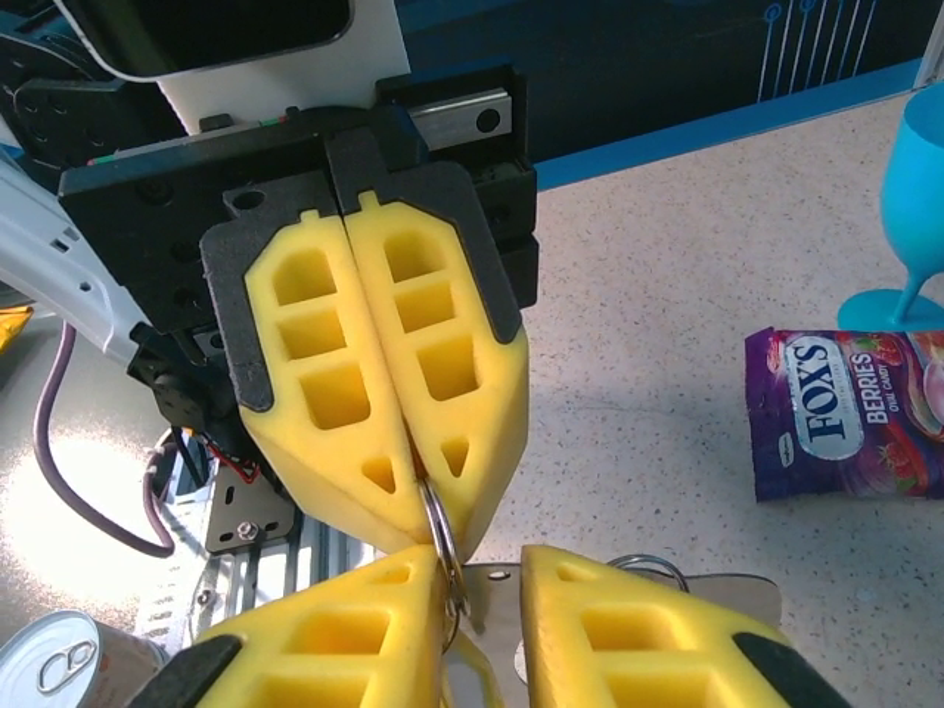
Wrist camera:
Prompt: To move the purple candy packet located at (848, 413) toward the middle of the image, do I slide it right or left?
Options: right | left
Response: left

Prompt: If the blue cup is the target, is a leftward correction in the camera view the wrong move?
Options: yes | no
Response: yes

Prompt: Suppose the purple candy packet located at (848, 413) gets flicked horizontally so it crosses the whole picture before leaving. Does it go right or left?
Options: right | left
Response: left

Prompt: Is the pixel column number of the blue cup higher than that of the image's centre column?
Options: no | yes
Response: yes

